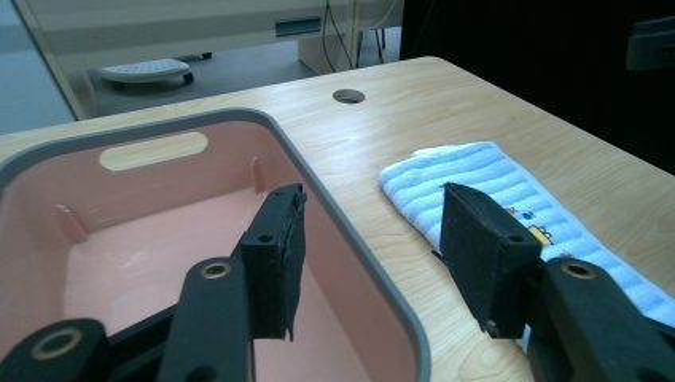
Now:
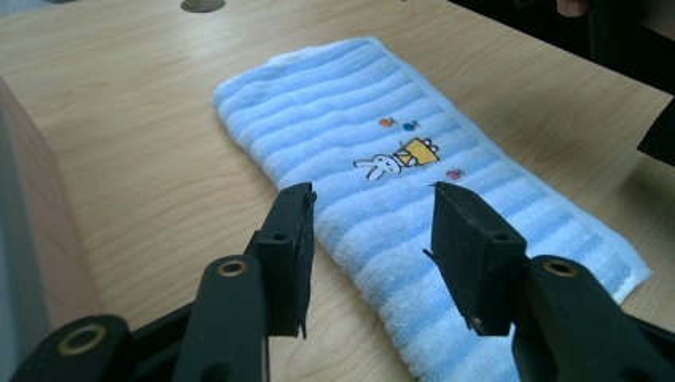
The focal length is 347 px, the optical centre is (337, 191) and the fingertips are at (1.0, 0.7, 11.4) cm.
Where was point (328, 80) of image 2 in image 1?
[462, 172]
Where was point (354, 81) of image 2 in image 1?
[480, 175]
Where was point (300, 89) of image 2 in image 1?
[443, 178]
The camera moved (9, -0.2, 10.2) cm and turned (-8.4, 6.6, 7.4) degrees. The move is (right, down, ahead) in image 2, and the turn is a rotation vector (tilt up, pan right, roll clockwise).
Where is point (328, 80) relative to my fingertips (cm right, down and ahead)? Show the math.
In image 1: (462, 172)
Lens distortion: small
With the camera's turn undone = (462, 172) rotated by (8.4, -6.6, -7.4) degrees = (414, 108)
Parallax in x = 414 - 328 = 86 px
Pixels from centre = 414 - 337 = 77 px
Depth = (focal length · move right - pixels from centre · move ahead) / parallax = (347 · 9 - 77 · 10.2) / 86 = (3123 - 785.4) / 86 = 2337.6 / 86 = 27.2 cm
Right of the camera = (x - centre x) · depth / focal length = (328 - 337) · 27.2 / 347 = -0.7 cm
Down from the camera = (y - centre y) · depth / focal length = (80 - 191) · 27.2 / 347 = -8.7 cm
Offset = (right, down, depth) - fingertips = (-0.7, -8.7, 27.2) - (1.0, 0.7, 11.4) = (-1.7, -9.4, 15.8) cm
Between the fingers? no
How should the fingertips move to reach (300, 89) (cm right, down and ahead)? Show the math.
In image 1: (443, 178)
Lens distortion: small
With the camera's turn undone = (443, 178) rotated by (8.4, -6.6, -7.4) degrees = (396, 117)
Parallax in x = 396 - 300 = 96 px
Pixels from centre = 396 - 337 = 59 px
Depth = (focal length · move right - pixels from centre · move ahead) / parallax = (347 · 9 - 59 · 10.2) / 96 = (3123 - 601.8) / 96 = 2521.2 / 96 = 26.3 cm
Right of the camera = (x - centre x) · depth / focal length = (300 - 337) · 26.3 / 347 = -2.8 cm
Down from the camera = (y - centre y) · depth / focal length = (89 - 191) · 26.3 / 347 = -7.7 cm
Offset = (right, down, depth) - fingertips = (-2.8, -7.7, 26.3) - (1.0, 0.7, 11.4) = (-3.8, -8.4, 14.9) cm
Between the fingers? no
